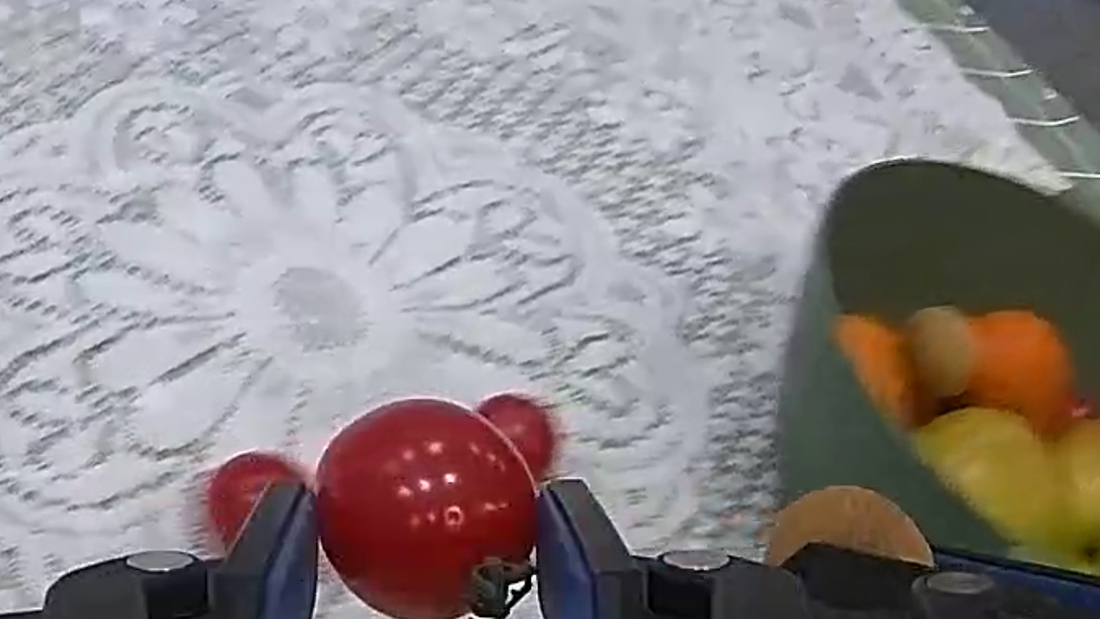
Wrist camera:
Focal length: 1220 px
the green bowl @ (908,233) is the destination; in depth from the camera, the red cherry tomato @ (419,491) goes farther
Moving the red cherry tomato @ (419,491) over to the green bowl @ (908,233) requires a horizontal shift in the frame to the right.
The way the red cherry tomato @ (419,491) must go, vertically in the frame, to land at the green bowl @ (908,233) is up.
